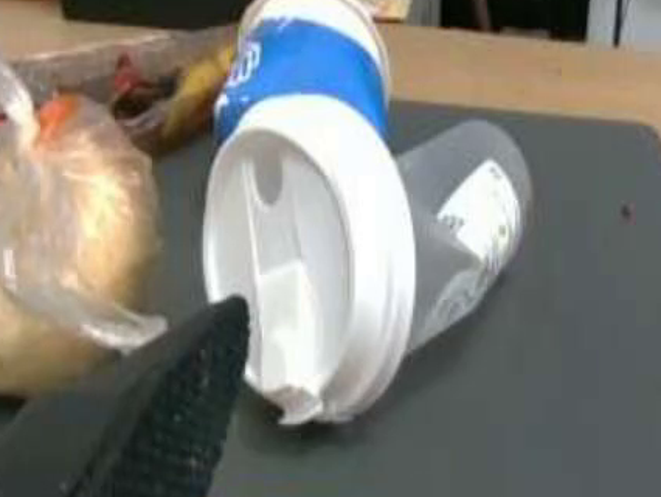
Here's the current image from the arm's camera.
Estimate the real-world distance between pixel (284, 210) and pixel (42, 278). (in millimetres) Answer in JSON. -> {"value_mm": 76}
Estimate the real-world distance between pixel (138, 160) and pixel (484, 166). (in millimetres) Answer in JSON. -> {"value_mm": 137}
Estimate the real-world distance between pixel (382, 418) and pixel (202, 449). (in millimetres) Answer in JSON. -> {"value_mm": 174}
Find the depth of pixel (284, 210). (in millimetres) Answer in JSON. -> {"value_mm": 262}
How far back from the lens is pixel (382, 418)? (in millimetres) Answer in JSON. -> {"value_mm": 274}
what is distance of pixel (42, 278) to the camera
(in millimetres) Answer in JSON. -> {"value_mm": 260}
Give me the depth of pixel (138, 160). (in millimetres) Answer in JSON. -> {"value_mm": 302}
